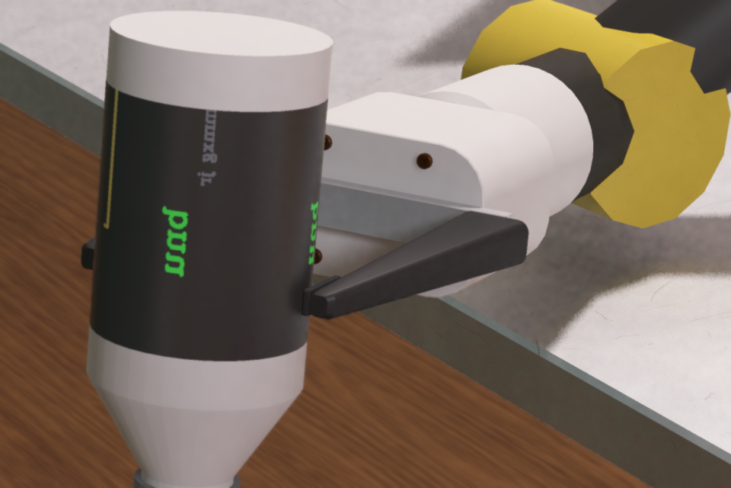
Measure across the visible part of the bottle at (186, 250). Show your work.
Physical span ≈ 6.0 cm
Edge pixels: (94, 243), (314, 260)
Span in pixels = √((314 - 94)² + (260 - 243)²) = 221 px
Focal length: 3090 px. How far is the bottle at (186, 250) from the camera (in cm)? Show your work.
Distance from the camera = focal length · physical span / span in pixels = 3090 · 6.0 / 221 = 83.9 cm
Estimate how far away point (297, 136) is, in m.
0.82
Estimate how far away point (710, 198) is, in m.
1.17
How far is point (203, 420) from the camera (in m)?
0.84
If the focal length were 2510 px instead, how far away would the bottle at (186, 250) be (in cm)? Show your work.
Distance from the camera = focal length · physical span / span in pixels = 2510 · 6.0 / 221 = 68.1 cm
